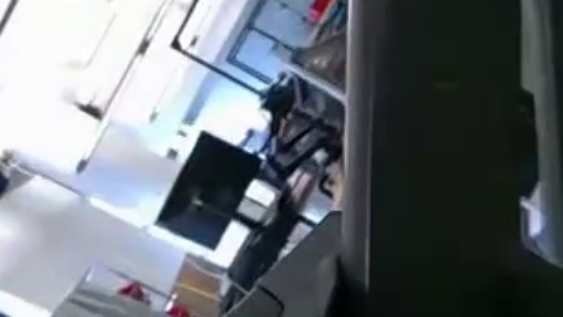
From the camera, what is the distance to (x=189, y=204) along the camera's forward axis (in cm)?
317.4

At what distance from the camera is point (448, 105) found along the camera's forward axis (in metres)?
0.075

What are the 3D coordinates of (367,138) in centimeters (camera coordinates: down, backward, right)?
(-0.3, -7.5, 1.1)

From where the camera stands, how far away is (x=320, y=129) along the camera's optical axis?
10.387ft

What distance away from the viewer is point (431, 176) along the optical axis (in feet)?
0.243

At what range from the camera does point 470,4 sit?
0.076 meters

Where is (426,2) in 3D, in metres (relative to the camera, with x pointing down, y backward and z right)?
(-0.021, -0.076, 0.019)

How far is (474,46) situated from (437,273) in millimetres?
30

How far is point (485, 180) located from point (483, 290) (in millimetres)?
14

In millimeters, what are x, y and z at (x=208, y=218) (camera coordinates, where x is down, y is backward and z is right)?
(316, -3209, -375)

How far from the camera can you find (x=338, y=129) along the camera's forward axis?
313.3cm

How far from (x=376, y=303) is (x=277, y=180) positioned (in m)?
3.250

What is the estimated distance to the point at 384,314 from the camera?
7.2cm

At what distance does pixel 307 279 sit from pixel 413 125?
24 mm

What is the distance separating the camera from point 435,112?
0.245 ft

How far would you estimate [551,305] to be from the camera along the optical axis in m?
0.068

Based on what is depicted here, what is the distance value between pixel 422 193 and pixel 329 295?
0.056 feet

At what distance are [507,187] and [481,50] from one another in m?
0.018
